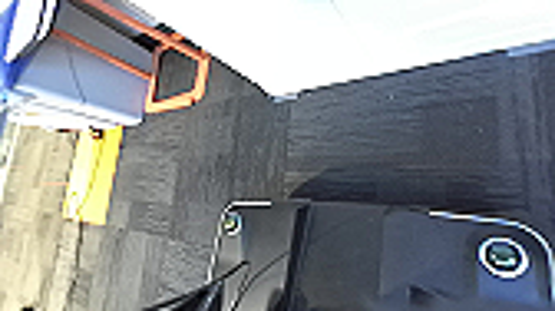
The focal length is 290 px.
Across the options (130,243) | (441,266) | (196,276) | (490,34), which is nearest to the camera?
(441,266)

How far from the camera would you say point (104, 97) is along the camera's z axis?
4.792 feet

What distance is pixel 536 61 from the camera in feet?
2.21

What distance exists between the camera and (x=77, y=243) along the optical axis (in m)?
1.81

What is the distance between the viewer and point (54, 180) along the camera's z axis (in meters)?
2.27

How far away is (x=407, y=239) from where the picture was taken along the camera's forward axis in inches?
20.21

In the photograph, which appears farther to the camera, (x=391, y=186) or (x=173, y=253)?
(x=173, y=253)

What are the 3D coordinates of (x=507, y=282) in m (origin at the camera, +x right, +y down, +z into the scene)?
(0.347, 0.183, 0.418)

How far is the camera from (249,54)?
85.6 cm

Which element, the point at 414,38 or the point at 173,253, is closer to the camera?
the point at 414,38

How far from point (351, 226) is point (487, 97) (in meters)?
0.48

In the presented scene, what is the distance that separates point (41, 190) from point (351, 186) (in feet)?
8.71

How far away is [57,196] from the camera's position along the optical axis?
7.103 ft

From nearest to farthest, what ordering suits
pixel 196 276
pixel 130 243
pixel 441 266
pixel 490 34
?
pixel 441 266
pixel 490 34
pixel 196 276
pixel 130 243

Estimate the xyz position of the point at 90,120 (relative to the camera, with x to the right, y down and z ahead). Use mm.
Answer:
(-1070, -223, 1713)

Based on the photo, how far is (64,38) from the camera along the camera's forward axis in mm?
1288

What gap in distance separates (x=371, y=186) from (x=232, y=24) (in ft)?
1.92

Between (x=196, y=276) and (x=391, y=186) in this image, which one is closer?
(x=391, y=186)

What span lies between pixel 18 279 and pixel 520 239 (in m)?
3.12

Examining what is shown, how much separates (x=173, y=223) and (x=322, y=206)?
0.86 meters

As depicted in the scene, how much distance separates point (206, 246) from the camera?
3.805 feet

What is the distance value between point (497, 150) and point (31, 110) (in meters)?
2.00

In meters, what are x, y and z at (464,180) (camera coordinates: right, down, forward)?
(0.482, 0.055, 0.711)
